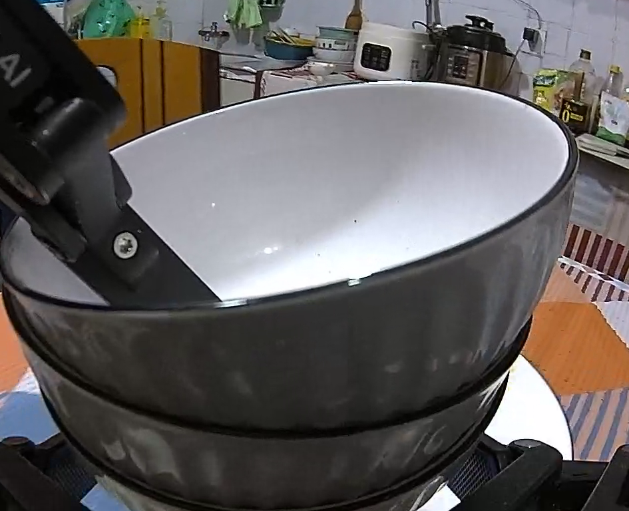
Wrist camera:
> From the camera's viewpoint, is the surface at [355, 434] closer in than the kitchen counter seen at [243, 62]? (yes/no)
yes
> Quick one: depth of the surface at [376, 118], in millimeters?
~139 mm
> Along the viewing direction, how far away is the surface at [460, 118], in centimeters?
~12.3 cm
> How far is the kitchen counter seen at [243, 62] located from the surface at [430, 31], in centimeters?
~74.5 cm
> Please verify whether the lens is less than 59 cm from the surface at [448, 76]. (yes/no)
no
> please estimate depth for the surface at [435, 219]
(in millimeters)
~134 mm
